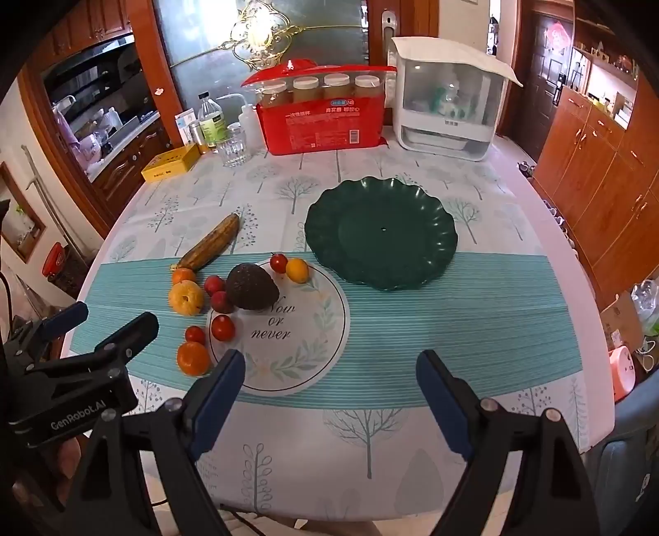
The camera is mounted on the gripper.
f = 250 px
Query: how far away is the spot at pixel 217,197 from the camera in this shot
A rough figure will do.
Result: Roughly 495 mm.
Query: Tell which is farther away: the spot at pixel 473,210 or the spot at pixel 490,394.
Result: The spot at pixel 473,210.
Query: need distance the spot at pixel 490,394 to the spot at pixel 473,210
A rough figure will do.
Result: Roughly 343 mm.
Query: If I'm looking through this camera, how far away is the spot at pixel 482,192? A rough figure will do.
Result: Roughly 453 mm.
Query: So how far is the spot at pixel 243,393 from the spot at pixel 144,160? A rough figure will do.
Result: Roughly 1856 mm.
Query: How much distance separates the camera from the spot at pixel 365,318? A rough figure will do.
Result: Roughly 325 mm.
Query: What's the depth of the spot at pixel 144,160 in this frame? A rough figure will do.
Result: Roughly 1262 mm.
